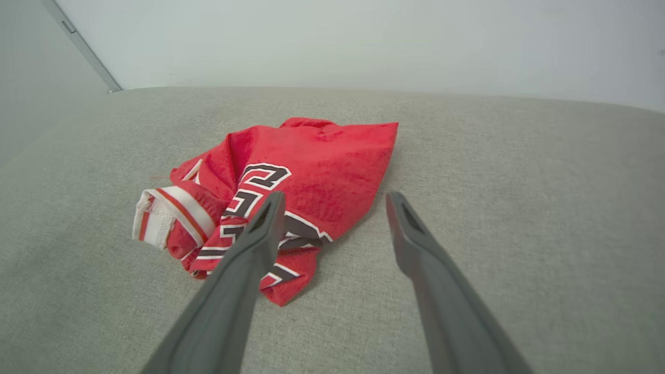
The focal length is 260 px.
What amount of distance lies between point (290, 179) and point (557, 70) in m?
0.563

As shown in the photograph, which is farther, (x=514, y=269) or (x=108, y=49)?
(x=108, y=49)

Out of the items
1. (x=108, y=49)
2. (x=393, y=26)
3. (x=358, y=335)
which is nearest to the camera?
(x=358, y=335)

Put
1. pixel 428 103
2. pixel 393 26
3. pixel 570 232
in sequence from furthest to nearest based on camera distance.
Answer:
pixel 393 26
pixel 428 103
pixel 570 232

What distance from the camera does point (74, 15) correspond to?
0.682 meters

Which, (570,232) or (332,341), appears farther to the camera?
(570,232)

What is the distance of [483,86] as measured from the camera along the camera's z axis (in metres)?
0.515

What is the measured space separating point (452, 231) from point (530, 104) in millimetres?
263

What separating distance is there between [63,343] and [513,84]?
2.458 ft

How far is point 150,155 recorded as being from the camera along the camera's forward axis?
0.345m

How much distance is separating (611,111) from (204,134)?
562 millimetres

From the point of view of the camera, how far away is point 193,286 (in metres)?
0.219

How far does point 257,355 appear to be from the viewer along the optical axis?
183mm

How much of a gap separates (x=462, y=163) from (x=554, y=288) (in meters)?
0.135

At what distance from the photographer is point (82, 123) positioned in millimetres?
463

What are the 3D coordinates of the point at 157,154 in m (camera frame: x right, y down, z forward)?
(-0.239, -0.041, 0.344)

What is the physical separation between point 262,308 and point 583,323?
0.235 metres

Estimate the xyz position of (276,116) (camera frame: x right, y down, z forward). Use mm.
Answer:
(-81, -99, 373)

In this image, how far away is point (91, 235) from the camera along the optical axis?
0.270 meters

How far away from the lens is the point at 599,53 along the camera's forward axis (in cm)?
41.3

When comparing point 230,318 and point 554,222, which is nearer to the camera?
point 230,318

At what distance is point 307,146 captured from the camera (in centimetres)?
23.0

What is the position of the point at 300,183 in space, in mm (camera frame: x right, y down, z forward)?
(-23, -1, 189)
